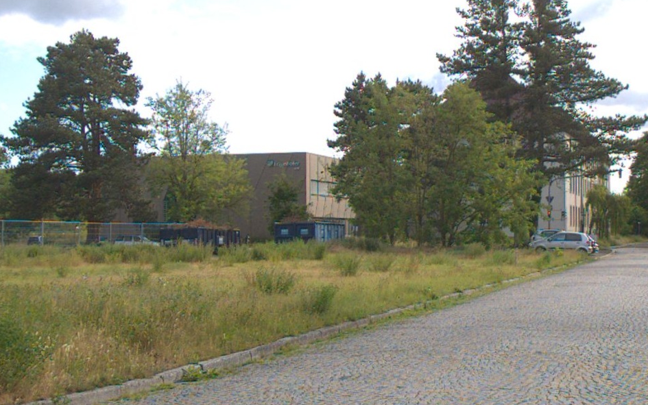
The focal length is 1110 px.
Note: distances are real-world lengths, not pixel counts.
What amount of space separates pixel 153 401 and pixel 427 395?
2660mm

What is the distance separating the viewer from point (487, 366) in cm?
1281

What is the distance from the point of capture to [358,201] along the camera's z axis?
6740cm

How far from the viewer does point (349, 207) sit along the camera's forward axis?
2783 inches

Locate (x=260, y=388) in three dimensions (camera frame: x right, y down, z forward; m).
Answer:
(-0.65, 1.84, 11.41)

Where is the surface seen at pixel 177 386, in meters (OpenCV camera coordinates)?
(-1.58, 1.90, 11.95)

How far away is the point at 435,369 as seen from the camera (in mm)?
12819

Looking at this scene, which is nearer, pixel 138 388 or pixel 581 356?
pixel 138 388

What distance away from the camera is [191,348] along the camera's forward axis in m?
14.0

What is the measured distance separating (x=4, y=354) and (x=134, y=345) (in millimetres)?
3218

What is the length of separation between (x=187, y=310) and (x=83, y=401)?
4575mm

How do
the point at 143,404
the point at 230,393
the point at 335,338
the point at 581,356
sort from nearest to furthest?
the point at 143,404 → the point at 230,393 → the point at 581,356 → the point at 335,338

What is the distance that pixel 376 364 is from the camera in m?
13.3

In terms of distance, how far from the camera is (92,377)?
37.6ft

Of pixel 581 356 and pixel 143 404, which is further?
pixel 581 356

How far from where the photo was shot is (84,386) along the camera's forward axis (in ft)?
36.3

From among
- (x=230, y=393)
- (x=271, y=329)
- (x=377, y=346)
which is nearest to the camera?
(x=230, y=393)

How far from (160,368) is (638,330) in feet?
27.3

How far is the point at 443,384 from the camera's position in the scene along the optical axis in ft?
38.0

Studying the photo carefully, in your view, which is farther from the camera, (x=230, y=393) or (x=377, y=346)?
(x=377, y=346)

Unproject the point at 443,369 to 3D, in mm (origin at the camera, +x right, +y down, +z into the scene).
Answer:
(1390, 1847, 12794)

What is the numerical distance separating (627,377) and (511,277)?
986 inches

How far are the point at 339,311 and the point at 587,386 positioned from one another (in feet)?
27.3
